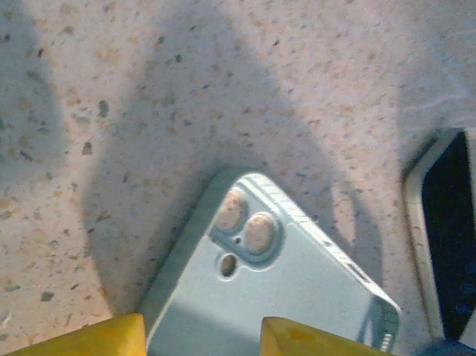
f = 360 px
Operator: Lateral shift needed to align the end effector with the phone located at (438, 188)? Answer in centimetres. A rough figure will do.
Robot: 14 centimetres right, roughly.
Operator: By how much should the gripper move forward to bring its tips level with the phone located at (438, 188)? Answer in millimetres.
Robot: It's 120 millimetres.
